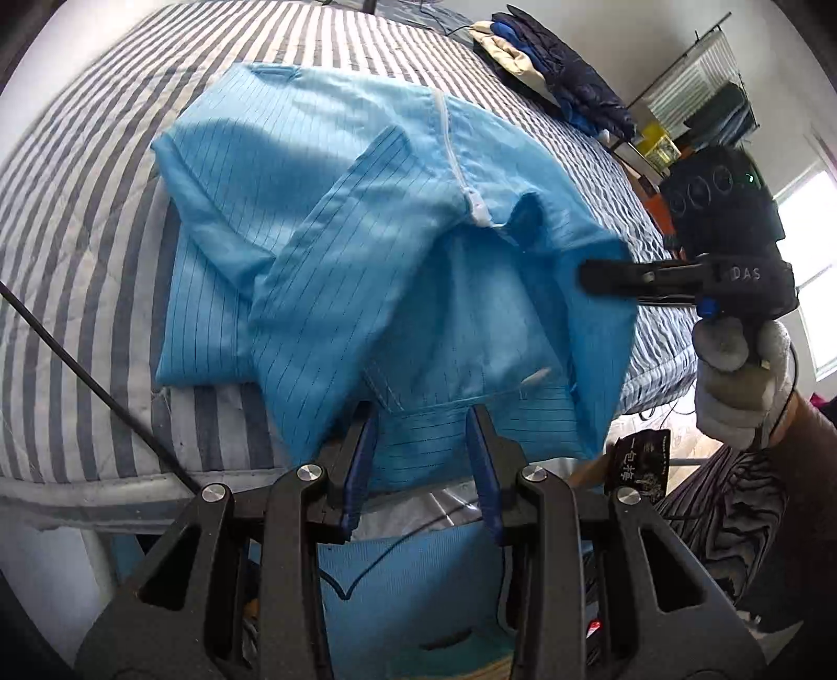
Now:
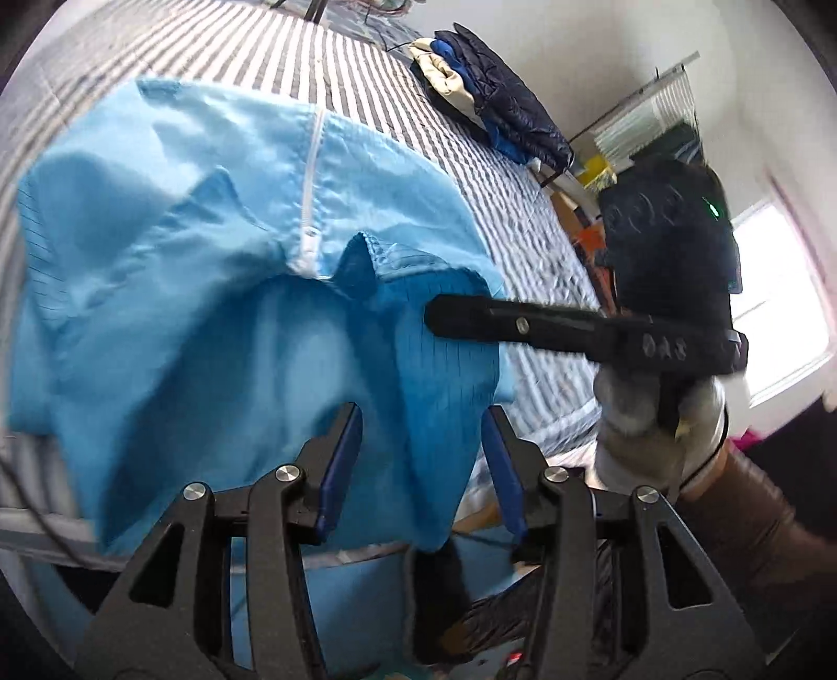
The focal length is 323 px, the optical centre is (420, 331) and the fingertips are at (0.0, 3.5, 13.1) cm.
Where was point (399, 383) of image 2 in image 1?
[567, 315]
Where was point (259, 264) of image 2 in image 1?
[453, 213]
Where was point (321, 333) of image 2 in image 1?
[497, 273]
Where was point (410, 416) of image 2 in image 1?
[574, 343]
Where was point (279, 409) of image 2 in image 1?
[478, 337]
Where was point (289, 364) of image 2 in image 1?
[479, 299]
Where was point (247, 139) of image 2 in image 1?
[388, 115]
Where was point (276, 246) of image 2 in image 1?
[463, 198]
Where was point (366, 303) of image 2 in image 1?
[530, 247]
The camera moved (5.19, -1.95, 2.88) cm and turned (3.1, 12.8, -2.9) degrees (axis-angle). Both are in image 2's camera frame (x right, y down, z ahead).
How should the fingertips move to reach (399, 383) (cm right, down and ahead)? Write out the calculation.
In image 1: (567, 315)
Lens distortion: too large to triangulate
Depth by eye ≈ 14.6 cm
Right of the camera = (x - centre x) * depth / focal length = (399 - 420) * 14.6 / 323 = -0.9 cm
Down from the camera = (y - centre y) * depth / focal length = (383 - 331) * 14.6 / 323 = 2.4 cm
From the fingertips = (right, down, depth) - fingertips = (-0.9, 2.4, 14.6) - (0.0, 3.5, 13.1) = (-0.9, -1.1, 1.5) cm
Between the fingers? no
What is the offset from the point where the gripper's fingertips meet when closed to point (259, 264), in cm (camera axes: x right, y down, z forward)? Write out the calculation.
In image 1: (453, 213)
Lens distortion: too large to triangulate
Depth by eye ≈ 11.8 cm
Right of the camera ≈ -6.6 cm
Down from the camera ≈ -2.7 cm
From the fingertips = (right, down, depth) - fingertips = (-6.6, -2.7, 11.8) - (0.0, 3.5, 13.1) = (-6.6, -6.2, -1.3) cm
Between the fingers? no
